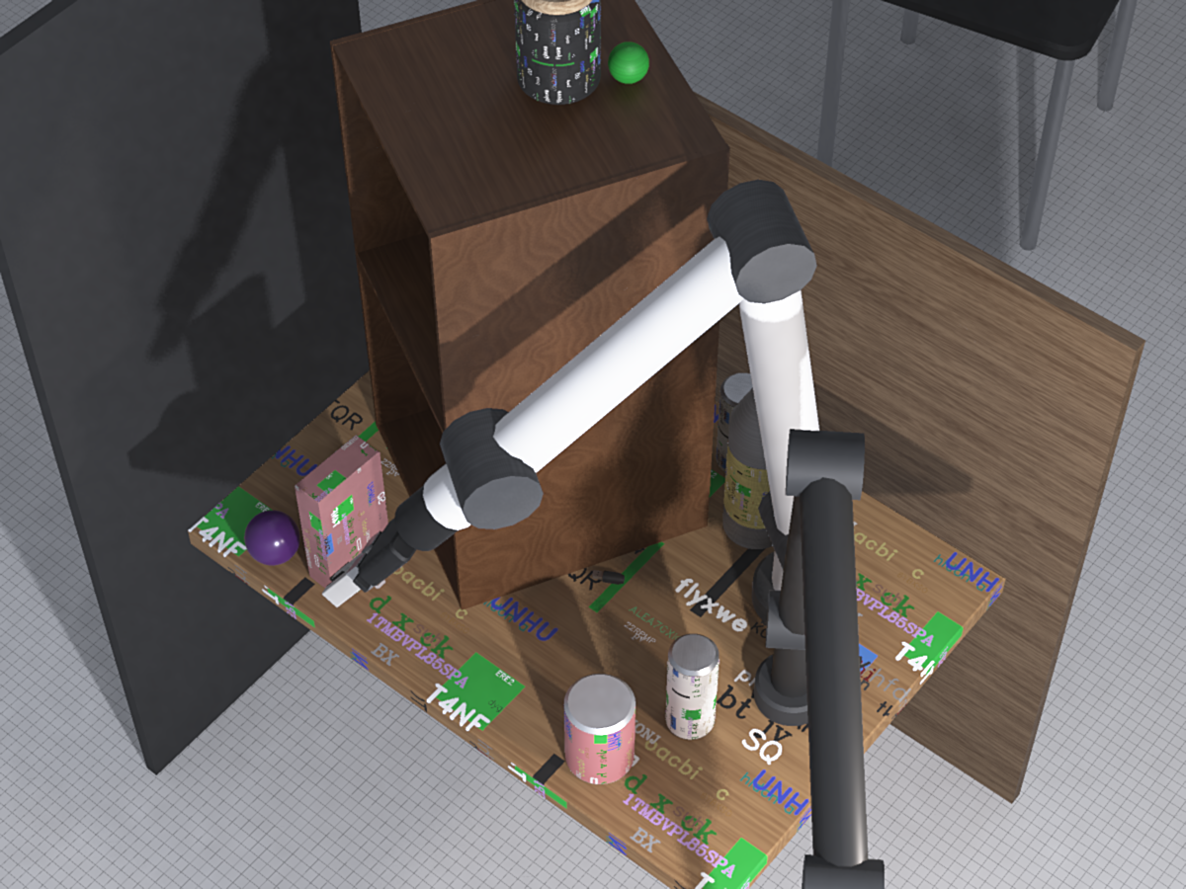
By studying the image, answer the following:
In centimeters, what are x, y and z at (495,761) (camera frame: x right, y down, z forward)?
(-10.5, 34.2, 256.6)

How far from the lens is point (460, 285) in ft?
7.366

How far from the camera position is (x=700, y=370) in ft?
8.198

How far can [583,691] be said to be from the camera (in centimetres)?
246.3

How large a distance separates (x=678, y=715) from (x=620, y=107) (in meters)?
0.659

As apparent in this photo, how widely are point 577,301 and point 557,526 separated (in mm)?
363

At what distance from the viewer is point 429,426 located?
281.3 cm

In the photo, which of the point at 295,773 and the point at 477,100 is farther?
the point at 295,773

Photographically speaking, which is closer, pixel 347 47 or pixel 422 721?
pixel 347 47

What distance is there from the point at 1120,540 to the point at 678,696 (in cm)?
137.3

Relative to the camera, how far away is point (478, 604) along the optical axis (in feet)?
8.737

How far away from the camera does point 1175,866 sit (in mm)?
3308

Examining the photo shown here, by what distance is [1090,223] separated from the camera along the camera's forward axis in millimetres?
4065

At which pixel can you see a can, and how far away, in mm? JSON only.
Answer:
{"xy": [692, 686], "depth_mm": 2465}

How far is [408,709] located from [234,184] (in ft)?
3.187

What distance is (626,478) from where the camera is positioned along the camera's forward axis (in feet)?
8.508

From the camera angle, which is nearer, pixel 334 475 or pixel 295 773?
pixel 334 475

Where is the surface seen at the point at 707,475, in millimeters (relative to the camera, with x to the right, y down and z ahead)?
(127, 35, 2652)
